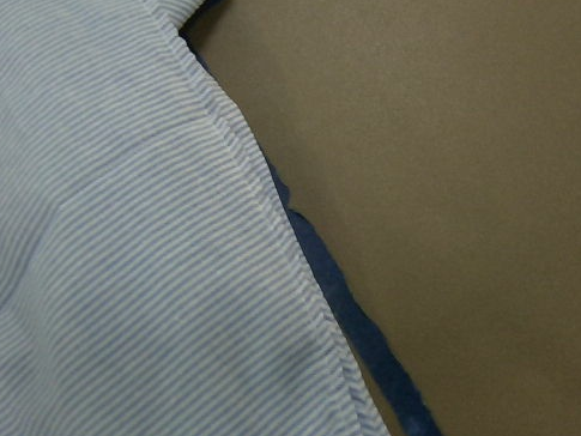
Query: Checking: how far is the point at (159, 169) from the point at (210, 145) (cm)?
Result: About 1.8 cm.
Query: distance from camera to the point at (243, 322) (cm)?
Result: About 16.0 cm.
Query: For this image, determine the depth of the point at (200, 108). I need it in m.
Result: About 0.189 m.
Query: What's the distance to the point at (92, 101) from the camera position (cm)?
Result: About 18.9 cm.
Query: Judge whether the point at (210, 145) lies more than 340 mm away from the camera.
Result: No.
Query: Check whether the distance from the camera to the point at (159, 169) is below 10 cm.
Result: No.
